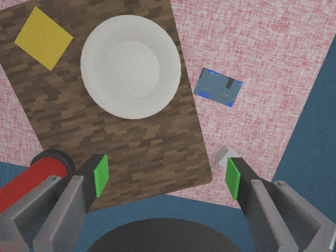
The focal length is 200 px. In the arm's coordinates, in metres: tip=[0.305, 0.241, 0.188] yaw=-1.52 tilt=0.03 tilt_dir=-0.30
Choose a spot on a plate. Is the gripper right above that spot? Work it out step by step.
Plate: pixel (131, 67)
Going straight down, the gripper lands at: (167, 105)
Error right in the picture ~ -0.071 m
Error up in the picture ~ 0.074 m
Picture right, in the arm's axes = (cos(yaw), sin(yaw)) = (cos(-1.52), sin(-1.52)) = (0.051, -0.999)
Picture up, in the arm's axes = (-sin(yaw), cos(yaw)) = (0.999, 0.051)
Move = error right * picture right + error up * picture up = -0.071 * (0.051, -0.999) + 0.074 * (0.999, 0.051) = (0.070, 0.075) m
Target = tip + move = (0.305, 0.241) + (0.070, 0.075) = (0.375, 0.316) m
Distance to move = sqrt(0.070**2 + 0.075**2) = 0.103 m
Lined up (within 0.02 m)? 0.103 >= 0.02, so no
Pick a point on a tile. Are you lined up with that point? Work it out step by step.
Tile: pixel (43, 39)
Going straight down, the gripper lands at: (167, 105)
Error right in the picture ~ -0.231 m
Error up in the picture ~ 0.120 m
Picture right, in the arm's axes = (cos(yaw), sin(yaw)) = (cos(-1.52), sin(-1.52)) = (0.051, -0.999)
Picture up, in the arm's axes = (-sin(yaw), cos(yaw)) = (0.999, 0.051)
Move = error right * picture right + error up * picture up = -0.231 * (0.051, -0.999) + 0.120 * (0.999, 0.051) = (0.108, 0.237) m
Target = tip + move = (0.305, 0.241) + (0.108, 0.237) = (0.413, 0.478) m
Distance to move = sqrt(0.108**2 + 0.237**2) = 0.260 m
Lined up (within 0.02 m)? 0.260 >= 0.02, so no
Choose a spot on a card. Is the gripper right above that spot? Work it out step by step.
Card: pixel (217, 87)
Going straight down, the gripper lands at: (167, 105)
Error right in the picture ~ 0.100 m
Error up in the picture ~ 0.038 m
Picture right, in the arm's axes = (cos(yaw), sin(yaw)) = (cos(-1.52), sin(-1.52)) = (0.051, -0.999)
Picture up, in the arm's axes = (-sin(yaw), cos(yaw)) = (0.999, 0.051)
Move = error right * picture right + error up * picture up = 0.100 * (0.051, -0.999) + 0.038 * (0.999, 0.051) = (0.043, -0.098) m
Target = tip + move = (0.305, 0.241) + (0.043, -0.098) = (0.348, 0.143) m
Distance to move = sqrt(0.043**2 + (-0.098)**2) = 0.107 m
Lined up (within 0.02 m)? 0.107 >= 0.02, so no
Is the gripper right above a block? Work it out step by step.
Block: pixel (224, 155)
Going straight down, the gripper lands at: (167, 105)
Error right in the picture ~ 0.118 m
Error up in the picture ~ -0.094 m
Picture right, in the arm's axes = (cos(yaw), sin(yaw)) = (cos(-1.52), sin(-1.52)) = (0.051, -0.999)
Picture up, in the arm's axes = (-sin(yaw), cos(yaw)) = (0.999, 0.051)
Move = error right * picture right + error up * picture up = 0.118 * (0.051, -0.999) + (-0.094) * (0.999, 0.051) = (-0.088, -0.123) m
Target = tip + move = (0.305, 0.241) + (-0.088, -0.123) = (0.217, 0.118) m
Distance to move = sqrt((-0.088)**2 + (-0.123)**2) = 0.151 m
Lined up (within 0.02 m)? 0.151 >= 0.02, so no
